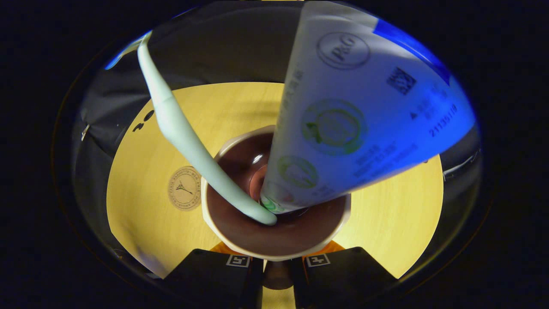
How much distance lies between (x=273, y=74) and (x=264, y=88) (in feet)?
0.162

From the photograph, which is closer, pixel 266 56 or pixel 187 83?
pixel 266 56

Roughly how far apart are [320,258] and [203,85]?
1.674 feet

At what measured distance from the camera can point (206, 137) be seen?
0.253 m

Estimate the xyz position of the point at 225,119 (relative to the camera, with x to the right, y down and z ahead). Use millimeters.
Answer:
(-105, -94, 269)

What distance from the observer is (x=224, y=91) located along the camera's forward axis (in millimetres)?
313

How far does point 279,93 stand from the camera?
0.966 feet

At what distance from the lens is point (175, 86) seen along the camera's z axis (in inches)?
13.07

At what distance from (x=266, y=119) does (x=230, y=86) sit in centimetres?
18.4

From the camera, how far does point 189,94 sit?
1.074 feet

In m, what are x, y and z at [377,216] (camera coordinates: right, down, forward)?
(0.181, 0.117, 0.172)

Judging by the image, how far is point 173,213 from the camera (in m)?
0.188

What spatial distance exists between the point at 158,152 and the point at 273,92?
328mm

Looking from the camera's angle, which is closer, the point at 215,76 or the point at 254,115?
the point at 254,115

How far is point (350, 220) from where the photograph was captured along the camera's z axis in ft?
0.581

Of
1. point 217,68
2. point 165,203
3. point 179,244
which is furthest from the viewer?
point 217,68

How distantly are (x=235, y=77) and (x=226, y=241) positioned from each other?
0.396 metres

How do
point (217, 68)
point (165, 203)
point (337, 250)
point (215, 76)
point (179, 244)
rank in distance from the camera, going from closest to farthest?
1. point (337, 250)
2. point (179, 244)
3. point (165, 203)
4. point (217, 68)
5. point (215, 76)

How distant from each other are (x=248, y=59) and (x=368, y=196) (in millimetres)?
390

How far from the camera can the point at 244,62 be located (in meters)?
0.236

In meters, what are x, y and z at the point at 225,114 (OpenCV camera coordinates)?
(-0.109, -0.109, 0.275)

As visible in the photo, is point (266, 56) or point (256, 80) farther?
point (256, 80)

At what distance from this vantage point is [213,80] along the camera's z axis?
0.316 metres
